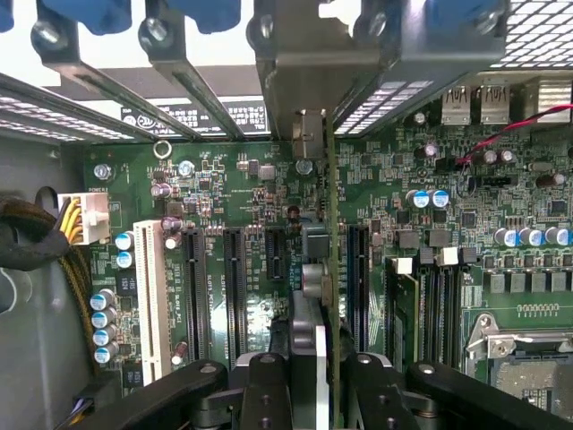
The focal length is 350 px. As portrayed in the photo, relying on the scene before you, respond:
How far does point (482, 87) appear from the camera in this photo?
0.511 ft

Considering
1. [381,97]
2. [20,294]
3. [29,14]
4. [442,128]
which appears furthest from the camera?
[442,128]

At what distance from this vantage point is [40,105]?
0.317 ft

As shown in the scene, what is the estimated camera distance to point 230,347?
18.1 centimetres

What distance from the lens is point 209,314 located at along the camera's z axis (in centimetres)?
18.0

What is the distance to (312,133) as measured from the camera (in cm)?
11.7

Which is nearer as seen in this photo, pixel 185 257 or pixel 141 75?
pixel 141 75

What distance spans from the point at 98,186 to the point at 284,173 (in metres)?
0.09

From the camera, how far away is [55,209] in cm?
16.5

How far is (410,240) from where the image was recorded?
174 mm

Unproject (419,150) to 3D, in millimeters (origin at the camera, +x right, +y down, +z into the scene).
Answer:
(64, -33, 168)

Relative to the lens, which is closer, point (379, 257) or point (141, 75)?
point (141, 75)

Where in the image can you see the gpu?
[329,270]

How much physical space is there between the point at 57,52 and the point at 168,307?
13.7 cm

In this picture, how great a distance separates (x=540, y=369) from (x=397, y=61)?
0.19 metres

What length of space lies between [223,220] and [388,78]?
11.8 centimetres

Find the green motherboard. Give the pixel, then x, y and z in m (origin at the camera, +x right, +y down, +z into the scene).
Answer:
[269, 197], at (-0.008, -0.011, 0.176)

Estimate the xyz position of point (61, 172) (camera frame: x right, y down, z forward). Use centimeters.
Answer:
(-10.8, -2.2, 16.8)

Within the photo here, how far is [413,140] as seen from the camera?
0.17 metres
